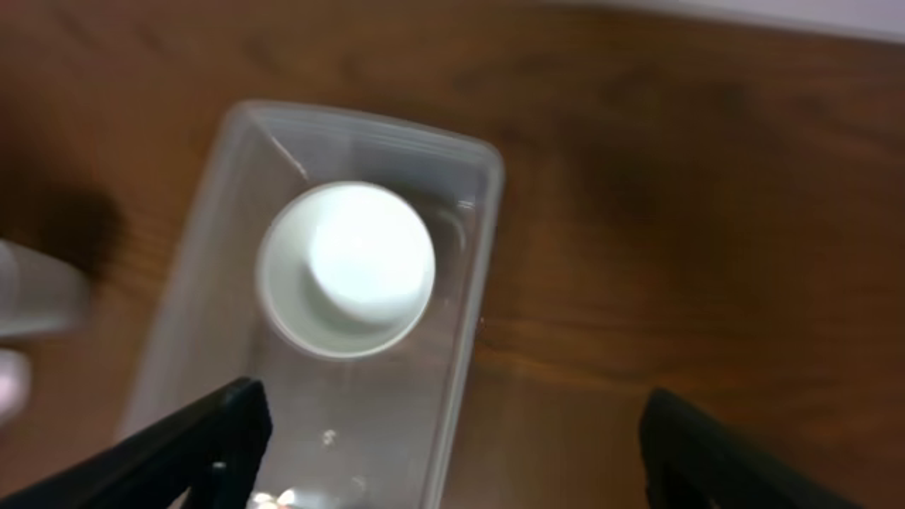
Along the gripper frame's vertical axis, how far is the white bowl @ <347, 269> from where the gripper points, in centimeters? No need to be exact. down: 8 centimeters
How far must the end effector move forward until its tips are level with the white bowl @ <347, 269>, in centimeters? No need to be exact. roughly 23 centimeters
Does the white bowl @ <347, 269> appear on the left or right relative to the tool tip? left
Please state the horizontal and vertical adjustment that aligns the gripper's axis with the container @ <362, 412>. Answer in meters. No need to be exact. left: 0.07 meters, down: 0.19 meters
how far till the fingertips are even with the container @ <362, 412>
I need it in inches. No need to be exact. roughly 8 inches
